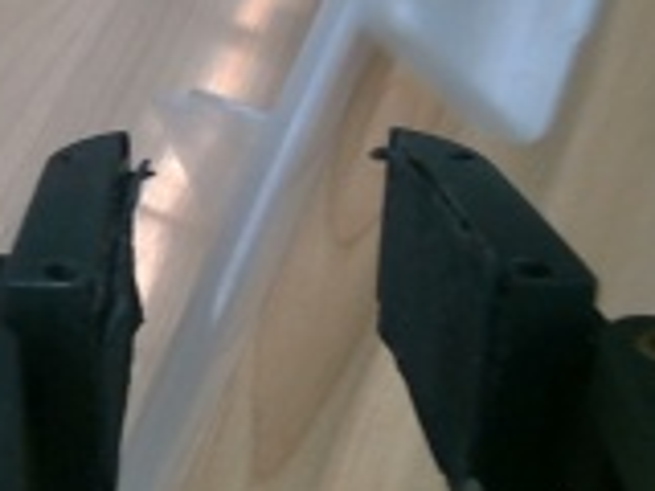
1. Which is further off, point [497, 34] or point [59, 419]?
point [497, 34]
2. For this image, determine the depth of point [75, 313]. Report lengths in centimeters.
7.4 centimeters
3. whether point [104, 460] is farther from the viewer than point [141, 38]
Reply YES or NO.
NO
